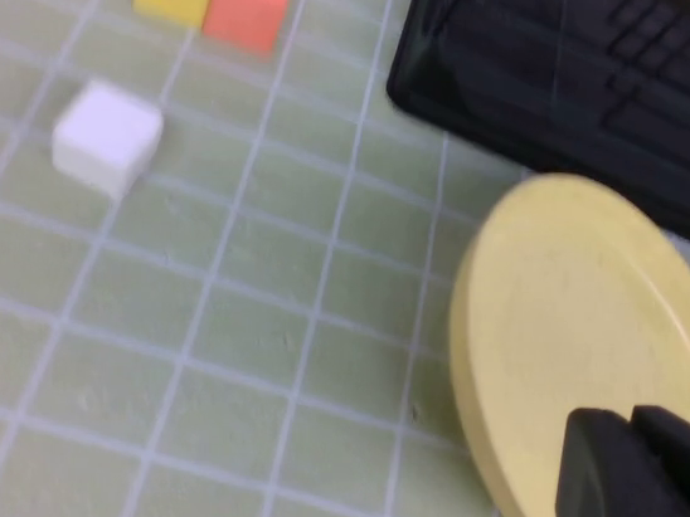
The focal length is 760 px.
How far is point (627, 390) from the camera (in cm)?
35.0
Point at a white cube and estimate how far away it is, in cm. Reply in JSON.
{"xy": [107, 136], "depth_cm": 32.1}
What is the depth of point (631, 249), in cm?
37.6
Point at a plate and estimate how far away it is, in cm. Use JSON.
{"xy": [584, 339], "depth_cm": 34.8}
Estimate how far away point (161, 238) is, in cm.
33.5
